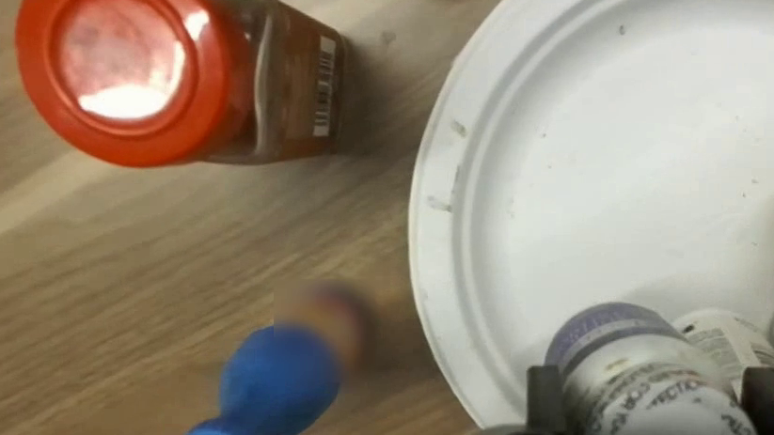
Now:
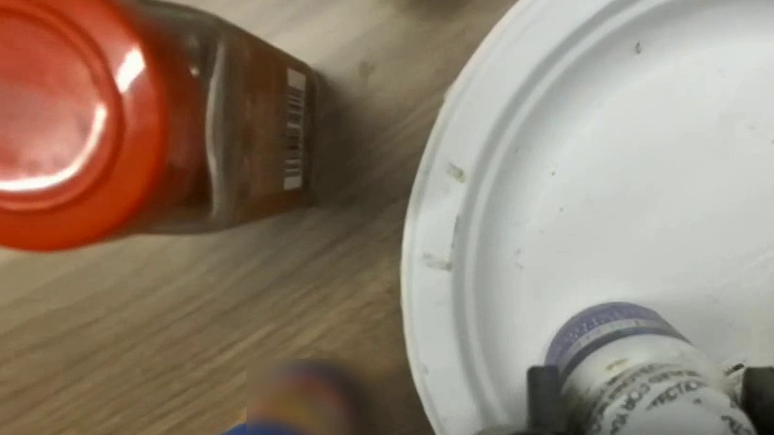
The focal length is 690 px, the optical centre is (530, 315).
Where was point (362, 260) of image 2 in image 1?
[377, 203]
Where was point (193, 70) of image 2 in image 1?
[247, 36]
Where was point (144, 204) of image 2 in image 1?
[208, 137]
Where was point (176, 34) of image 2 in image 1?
[235, 8]
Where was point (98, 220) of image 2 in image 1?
[175, 145]
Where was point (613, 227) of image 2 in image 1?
[593, 186]
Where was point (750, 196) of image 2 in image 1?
[713, 165]
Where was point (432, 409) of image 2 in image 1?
[429, 330]
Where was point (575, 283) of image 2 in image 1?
[557, 232]
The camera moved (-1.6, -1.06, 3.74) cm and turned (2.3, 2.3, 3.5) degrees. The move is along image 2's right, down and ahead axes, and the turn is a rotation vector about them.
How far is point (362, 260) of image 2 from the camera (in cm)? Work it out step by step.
Match in image 1: (377, 203)
Lens distortion: small
Corrected for the turn = (377, 203) rotated by (-2.3, -2.3, -3.5) degrees = (343, 241)
Parallax in x = 343 − 362 = -19 px
Pixels from centre = 343 − 530 = -187 px
Depth = (focal length × move right − pixels from centre × move ahead) / parallax = (690 × (-1.6) − (-187) × 3.74) / (-19) = (-1104 − (-699.38)) / (-19) = -404.62 / (-19) = 21.3 cm
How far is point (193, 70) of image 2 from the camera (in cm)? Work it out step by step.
Match in image 1: (247, 36)
Lens distortion: small
Corrected for the turn = (247, 36) rotated by (-2.3, -2.3, -3.5) degrees = (203, 82)
Parallax in y = 82 − 70 = 12 px
Pixels from centre = 82 − 315 = -233 px
Depth = (focal length × move down − pixels from centre × move ahead) / parallax = (690 × (-1.06) − (-233) × 3.74) / 12 = (-731.4 − (-871.42)) / 12 = 140.02 / 12 = 11.7 cm
